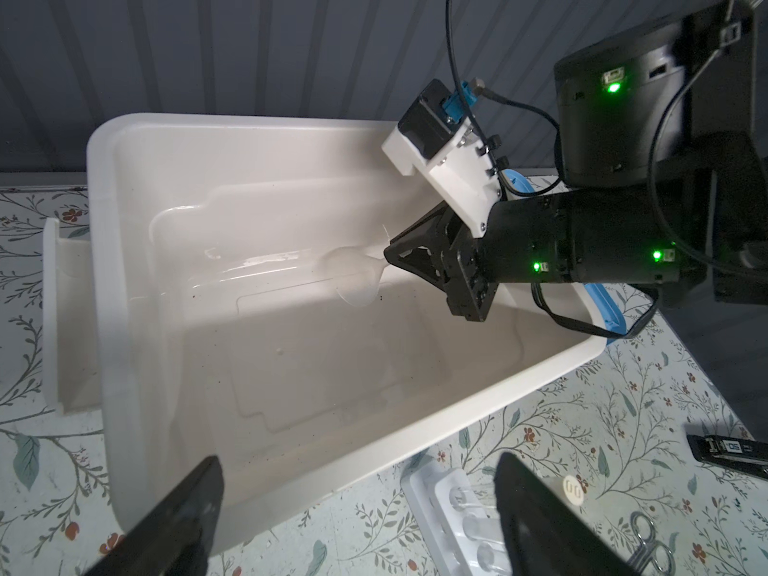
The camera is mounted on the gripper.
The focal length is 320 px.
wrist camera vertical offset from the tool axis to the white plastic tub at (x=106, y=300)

Up: 16mm.

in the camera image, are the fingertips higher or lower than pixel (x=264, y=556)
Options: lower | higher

higher

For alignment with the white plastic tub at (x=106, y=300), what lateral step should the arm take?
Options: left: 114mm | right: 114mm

left: 114mm

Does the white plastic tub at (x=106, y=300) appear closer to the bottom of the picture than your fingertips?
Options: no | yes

no

